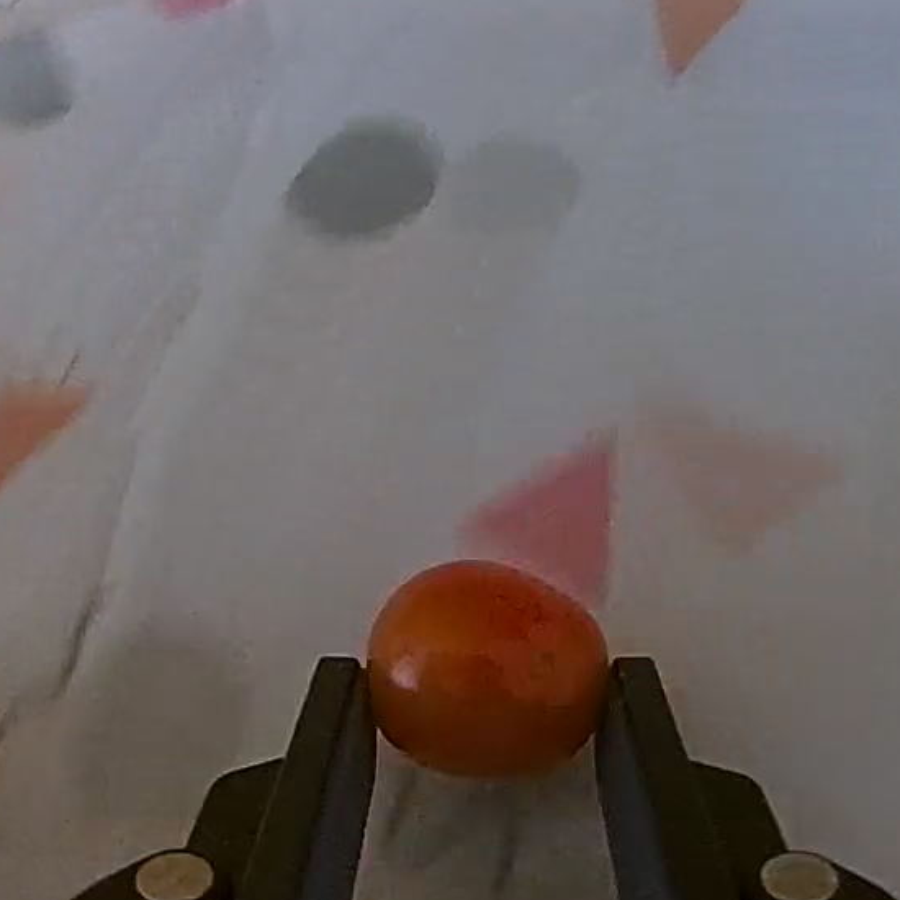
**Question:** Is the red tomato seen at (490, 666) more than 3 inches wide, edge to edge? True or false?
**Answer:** False.

